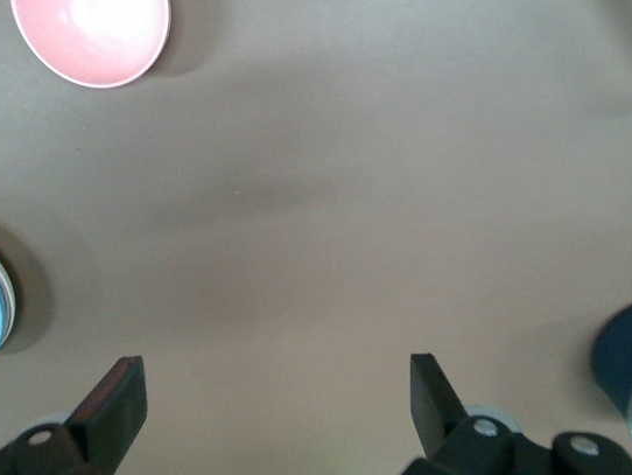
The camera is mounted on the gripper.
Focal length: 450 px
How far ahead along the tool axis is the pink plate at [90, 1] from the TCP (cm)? approx. 28.2 centimeters
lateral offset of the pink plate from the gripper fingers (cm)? left: 19.1 centimeters
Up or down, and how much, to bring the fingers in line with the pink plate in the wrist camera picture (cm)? up: 21.1 centimeters
